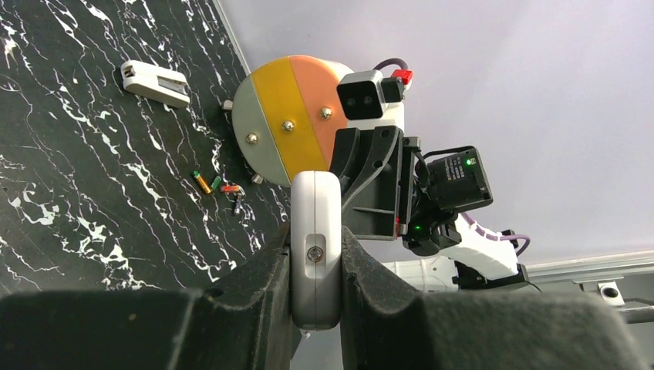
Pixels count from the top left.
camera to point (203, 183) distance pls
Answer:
roughly 55.4 cm
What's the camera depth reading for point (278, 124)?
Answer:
roughly 60.4 cm
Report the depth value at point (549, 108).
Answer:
roughly 68.3 cm
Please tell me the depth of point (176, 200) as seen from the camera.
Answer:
roughly 50.1 cm
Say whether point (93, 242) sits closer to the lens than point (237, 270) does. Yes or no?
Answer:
no
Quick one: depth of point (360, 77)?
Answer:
roughly 32.0 cm
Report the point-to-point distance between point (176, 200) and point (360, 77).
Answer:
roughly 33.7 cm
